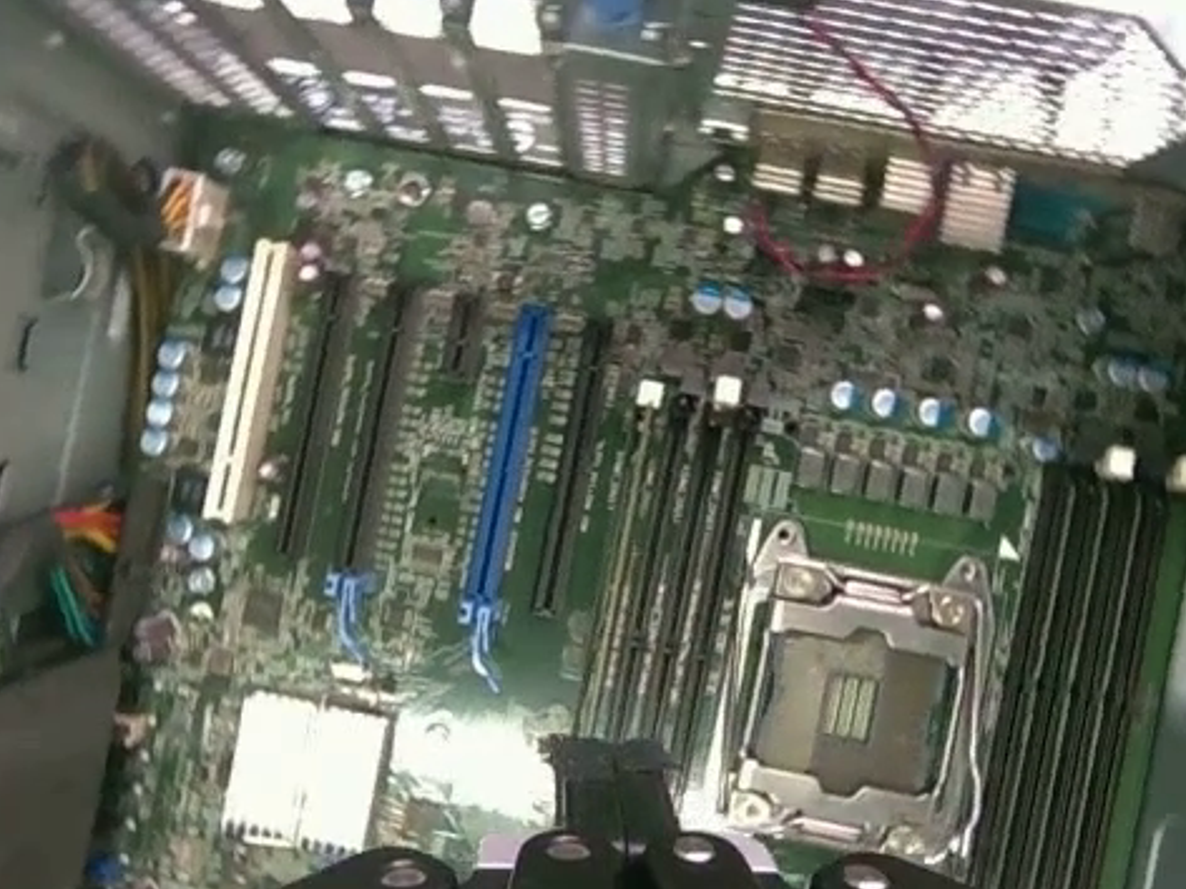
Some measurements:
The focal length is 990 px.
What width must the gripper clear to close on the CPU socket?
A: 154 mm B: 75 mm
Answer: B
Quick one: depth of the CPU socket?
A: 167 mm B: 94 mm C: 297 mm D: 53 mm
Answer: C
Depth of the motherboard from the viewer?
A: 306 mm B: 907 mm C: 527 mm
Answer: A
